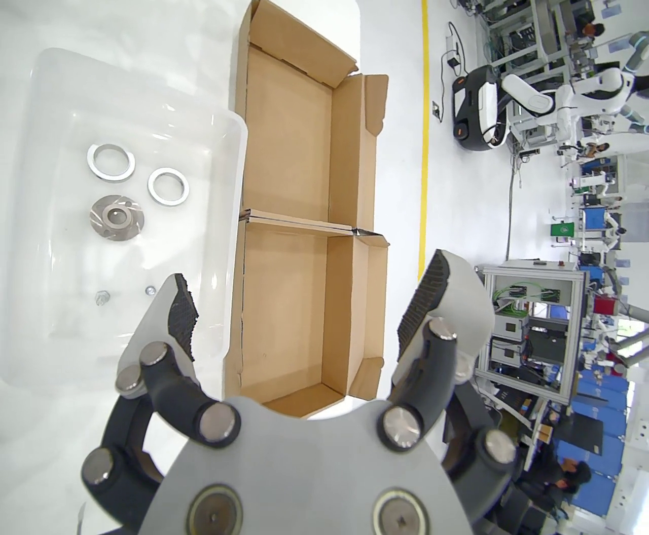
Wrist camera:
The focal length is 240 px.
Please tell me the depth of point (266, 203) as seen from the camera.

About 41.9 cm.

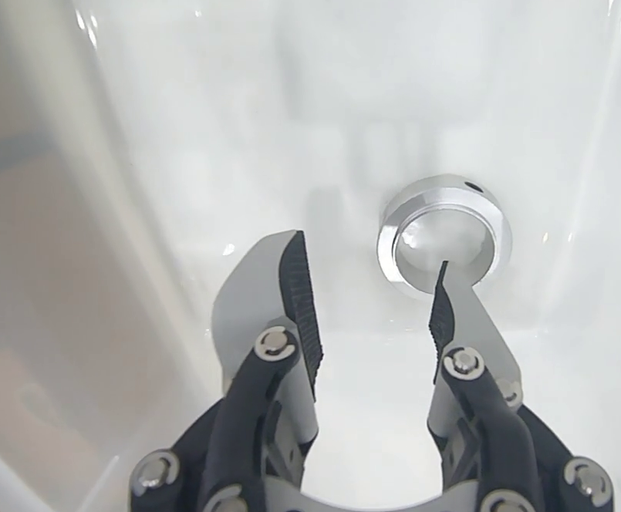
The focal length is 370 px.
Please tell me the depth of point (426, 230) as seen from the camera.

About 13.7 cm.

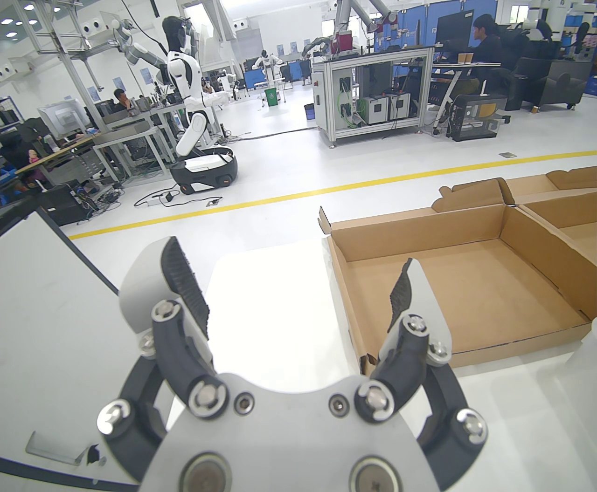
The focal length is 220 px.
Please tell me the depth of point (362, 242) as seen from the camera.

About 39.7 cm.

